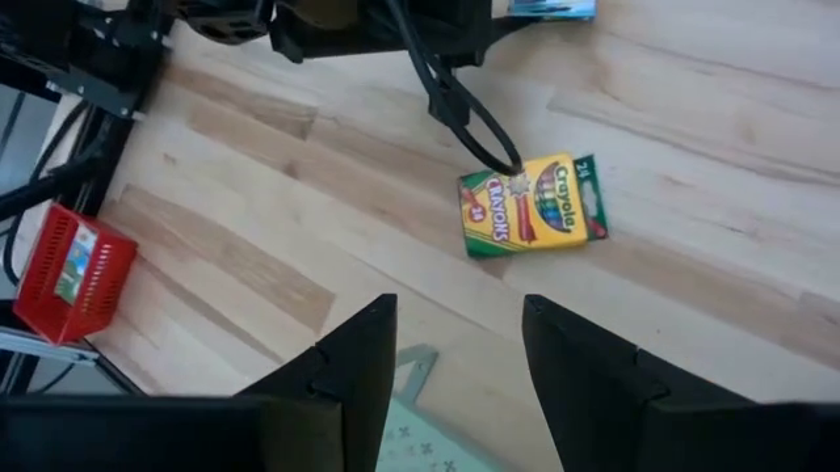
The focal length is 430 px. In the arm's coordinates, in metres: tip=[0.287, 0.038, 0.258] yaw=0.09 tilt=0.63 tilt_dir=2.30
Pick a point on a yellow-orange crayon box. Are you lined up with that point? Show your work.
Yellow-orange crayon box: pixel (523, 215)
Spot straight below the gripper: (564, 300)
Gap right in the image ~ -0.027 m
Gap up in the image ~ 0.069 m
Image right, in the arm's axes = (cos(yaw), sin(yaw)) = (cos(0.09), sin(0.09)) = (0.996, 0.090)
Image up, in the arm's axes = (-sin(yaw), cos(yaw)) = (-0.090, 0.996)
Move = gap right * image right + gap up * image up = -0.027 * (0.996, 0.090) + 0.069 * (-0.090, 0.996) = (-0.033, 0.066) m
Goal = tip + move = (0.287, 0.038) + (-0.033, 0.066) = (0.254, 0.104) m
Length of the move = sqrt((-0.033)**2 + 0.066**2) = 0.074 m
Lined up (within 0.02 m)? 0.074 >= 0.02, so no
